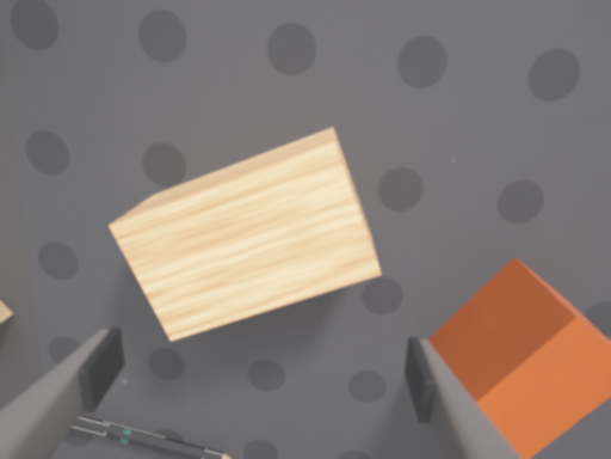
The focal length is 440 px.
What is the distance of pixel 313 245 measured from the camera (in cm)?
14.4

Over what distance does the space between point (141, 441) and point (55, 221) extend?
114 millimetres

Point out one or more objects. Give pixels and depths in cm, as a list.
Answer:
- pencil (144, 439): 21.8 cm
- block (250, 237): 14.4 cm

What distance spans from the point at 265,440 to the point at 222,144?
5.78 inches

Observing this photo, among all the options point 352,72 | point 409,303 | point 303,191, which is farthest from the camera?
point 409,303

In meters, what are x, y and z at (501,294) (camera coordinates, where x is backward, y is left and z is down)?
(-0.174, -0.077, 0.026)

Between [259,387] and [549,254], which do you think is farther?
[259,387]

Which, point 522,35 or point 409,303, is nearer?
point 522,35

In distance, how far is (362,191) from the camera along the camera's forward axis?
17.7 centimetres

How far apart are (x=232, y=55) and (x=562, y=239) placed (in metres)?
0.149

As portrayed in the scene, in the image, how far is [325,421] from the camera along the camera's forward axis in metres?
0.215

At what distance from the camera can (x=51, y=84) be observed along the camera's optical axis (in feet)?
0.556

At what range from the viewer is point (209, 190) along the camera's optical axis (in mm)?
140

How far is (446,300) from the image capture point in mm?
191

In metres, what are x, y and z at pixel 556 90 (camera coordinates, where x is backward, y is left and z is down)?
(-0.161, -0.091, -0.051)

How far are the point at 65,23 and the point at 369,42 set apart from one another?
0.111 meters

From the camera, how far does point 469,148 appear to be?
6.68 inches

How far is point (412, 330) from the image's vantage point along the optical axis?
197 mm
